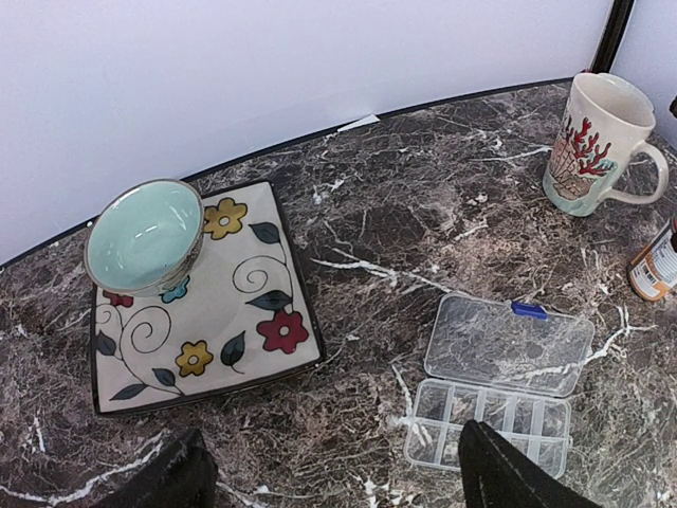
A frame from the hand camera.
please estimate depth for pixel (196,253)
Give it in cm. 28.1 centimeters from the camera.
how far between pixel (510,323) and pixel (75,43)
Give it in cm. roughly 49.3 centimeters
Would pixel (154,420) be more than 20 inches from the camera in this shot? no
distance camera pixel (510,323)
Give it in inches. The camera is 11.3 inches from pixel (510,323).
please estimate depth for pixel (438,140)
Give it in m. Approximately 0.423 meters.
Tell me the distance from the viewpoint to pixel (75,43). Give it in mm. It's roughly 257 millimeters from the lens.
